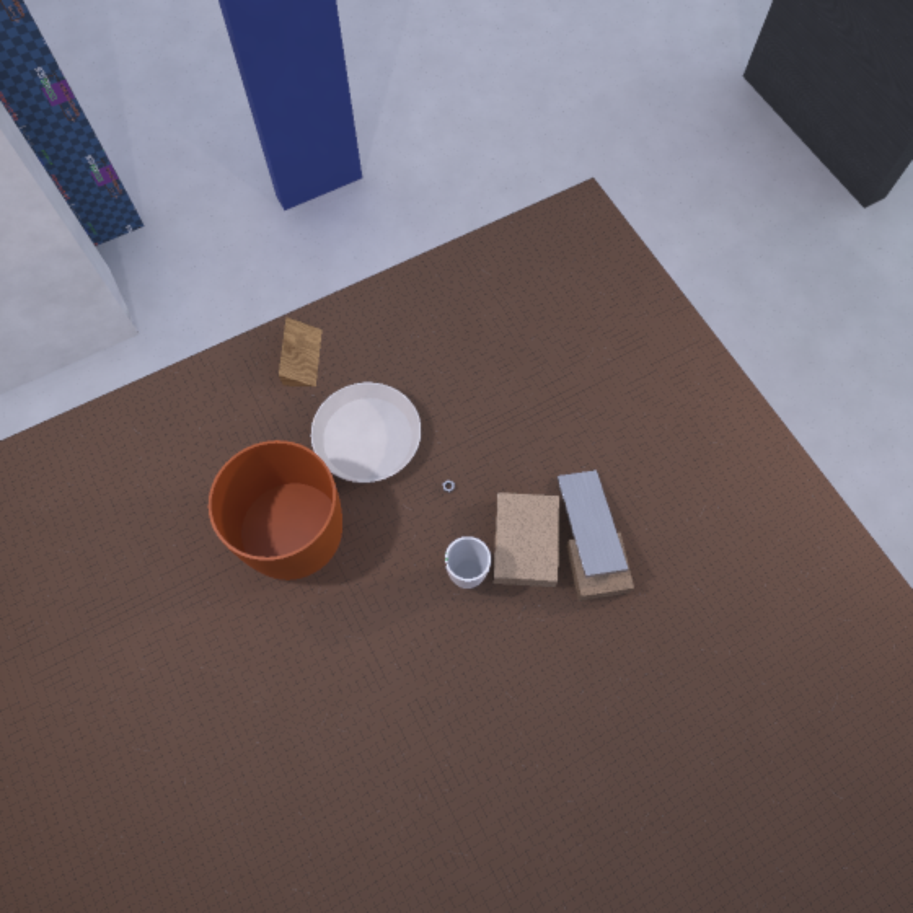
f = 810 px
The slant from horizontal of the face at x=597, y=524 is 15 deg.
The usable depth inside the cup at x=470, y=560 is 2.5 inches.
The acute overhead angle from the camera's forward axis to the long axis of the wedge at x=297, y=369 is 1 deg.
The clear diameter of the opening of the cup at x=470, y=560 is 1.7 inches.
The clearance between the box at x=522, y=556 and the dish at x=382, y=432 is 4.3 inches.
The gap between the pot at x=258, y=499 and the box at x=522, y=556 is 6.9 inches.
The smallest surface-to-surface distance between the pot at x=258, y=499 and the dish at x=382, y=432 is 0.6 inches.
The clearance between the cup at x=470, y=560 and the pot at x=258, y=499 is 4.8 inches.
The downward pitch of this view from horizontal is 67 deg.
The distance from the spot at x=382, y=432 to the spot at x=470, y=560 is 7.6 inches.
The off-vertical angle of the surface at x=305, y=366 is 55 deg.
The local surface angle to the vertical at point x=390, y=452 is 90 deg.
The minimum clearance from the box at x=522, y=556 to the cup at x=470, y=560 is 0.3 inches.
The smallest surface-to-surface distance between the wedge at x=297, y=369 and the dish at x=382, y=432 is 1.7 inches.
